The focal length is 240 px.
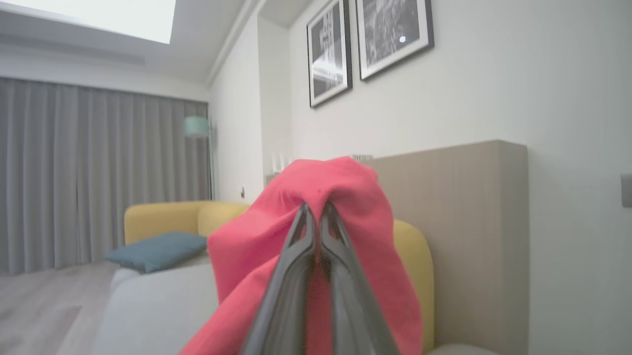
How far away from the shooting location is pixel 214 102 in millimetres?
3108

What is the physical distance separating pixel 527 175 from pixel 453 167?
0.266 m

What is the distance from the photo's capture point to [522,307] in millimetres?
691

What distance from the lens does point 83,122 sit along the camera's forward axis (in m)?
2.658

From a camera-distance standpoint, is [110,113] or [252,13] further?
[110,113]

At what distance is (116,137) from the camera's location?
283.8cm

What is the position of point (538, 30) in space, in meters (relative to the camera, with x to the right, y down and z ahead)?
(0.690, -0.491, 0.703)

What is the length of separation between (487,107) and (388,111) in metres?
0.447

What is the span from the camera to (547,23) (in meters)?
0.683

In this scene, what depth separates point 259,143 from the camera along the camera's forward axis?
1.869 m

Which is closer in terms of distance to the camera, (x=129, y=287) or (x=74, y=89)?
(x=129, y=287)

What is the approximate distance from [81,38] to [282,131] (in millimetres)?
2379

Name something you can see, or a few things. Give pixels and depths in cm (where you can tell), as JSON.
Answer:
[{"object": "wooden panel", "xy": [468, 236], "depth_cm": 67.1}, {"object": "garment", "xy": [340, 197]}]

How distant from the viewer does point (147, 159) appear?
301.4cm

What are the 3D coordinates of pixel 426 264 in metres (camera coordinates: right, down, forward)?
(0.323, 0.223, 0.696)

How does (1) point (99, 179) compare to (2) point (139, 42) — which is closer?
(2) point (139, 42)

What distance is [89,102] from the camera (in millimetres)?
2699

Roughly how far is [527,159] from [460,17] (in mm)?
596
